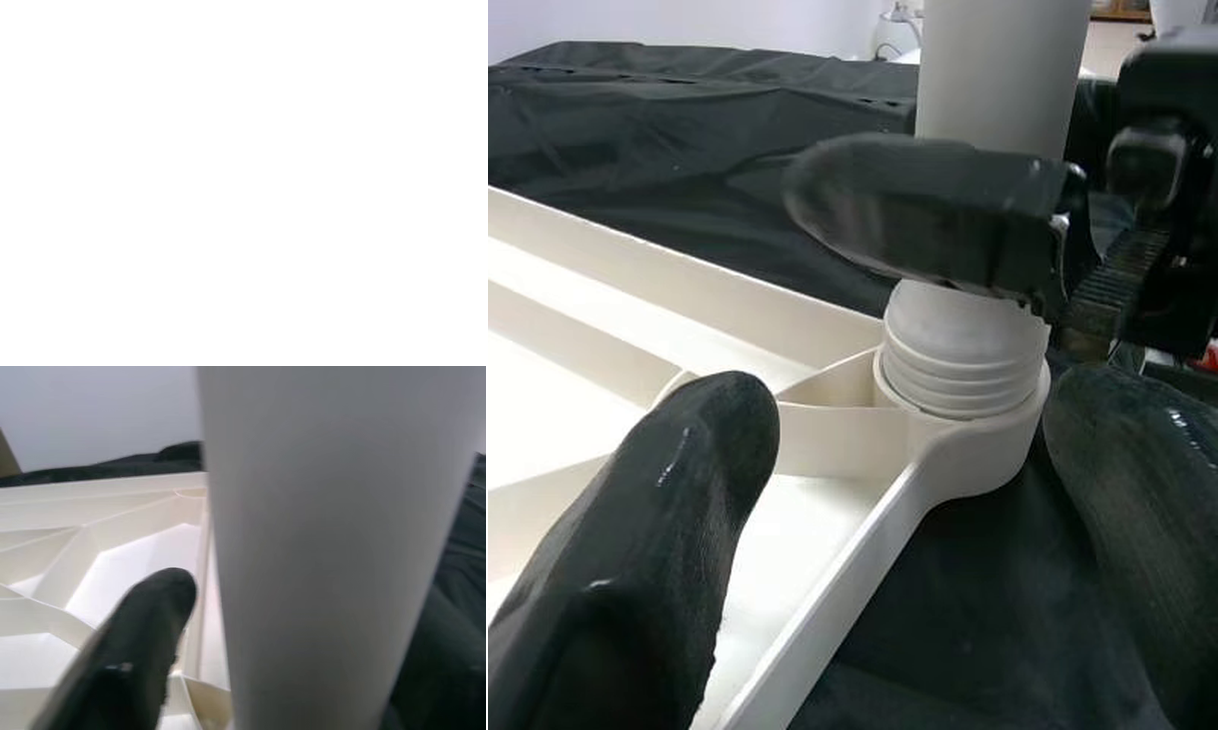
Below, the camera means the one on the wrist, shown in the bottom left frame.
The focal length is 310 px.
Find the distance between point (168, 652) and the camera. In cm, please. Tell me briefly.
Somewhere near 7 cm.
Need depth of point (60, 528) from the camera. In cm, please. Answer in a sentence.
The camera is 26 cm from point (60, 528).
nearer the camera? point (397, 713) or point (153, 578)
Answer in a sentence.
Point (397, 713) is closer.
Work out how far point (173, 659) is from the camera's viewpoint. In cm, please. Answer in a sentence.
It's roughly 7 cm from the lens.
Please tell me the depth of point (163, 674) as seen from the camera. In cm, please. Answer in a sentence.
I'd estimate 7 cm.
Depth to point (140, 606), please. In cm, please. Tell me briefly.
7 cm, roughly.
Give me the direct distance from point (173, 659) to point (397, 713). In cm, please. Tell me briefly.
About 5 cm, straight-line.
